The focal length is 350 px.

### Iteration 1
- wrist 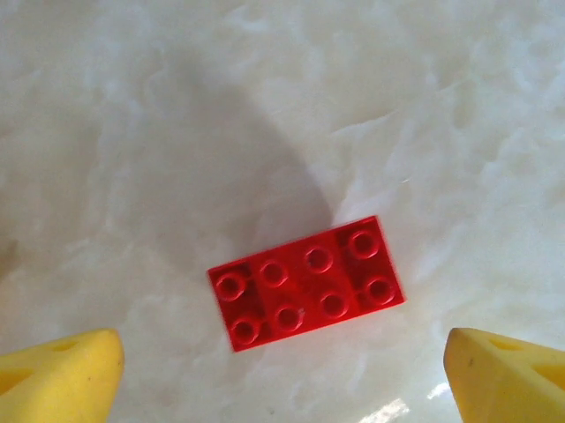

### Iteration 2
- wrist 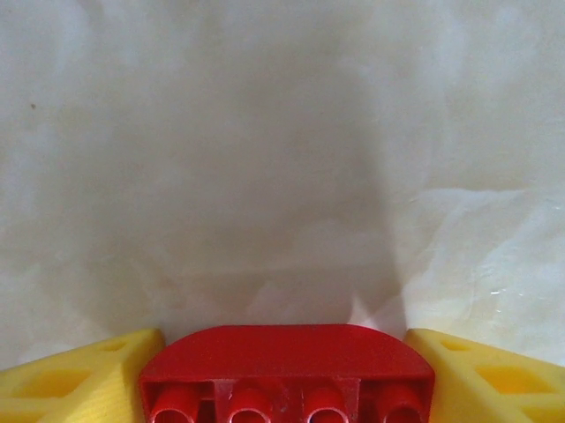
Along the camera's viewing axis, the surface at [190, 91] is 3.0 in out.
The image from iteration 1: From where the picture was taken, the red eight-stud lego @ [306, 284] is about 4.7 in away.
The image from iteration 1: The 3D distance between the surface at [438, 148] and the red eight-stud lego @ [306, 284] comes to 2.9 in.
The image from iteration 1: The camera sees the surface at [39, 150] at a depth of 6.0 in.
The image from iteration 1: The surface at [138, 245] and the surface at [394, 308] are 4.3 in apart.
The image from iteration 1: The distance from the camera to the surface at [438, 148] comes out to 5.3 in.
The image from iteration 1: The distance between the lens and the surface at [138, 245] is 5.8 in.
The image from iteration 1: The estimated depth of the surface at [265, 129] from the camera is 5.6 in.
